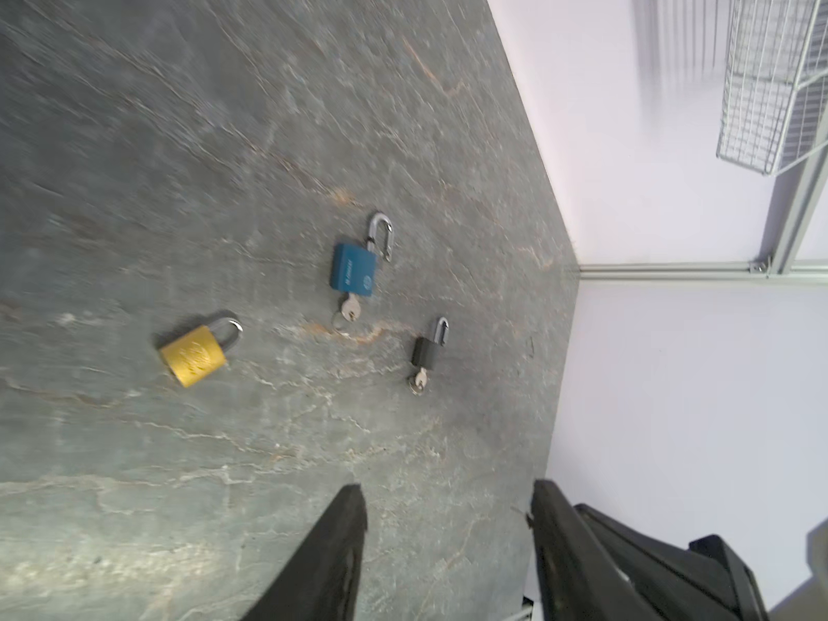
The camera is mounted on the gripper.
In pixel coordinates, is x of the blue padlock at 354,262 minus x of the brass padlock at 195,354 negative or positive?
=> positive
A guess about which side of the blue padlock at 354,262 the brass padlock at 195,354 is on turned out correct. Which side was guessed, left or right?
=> left
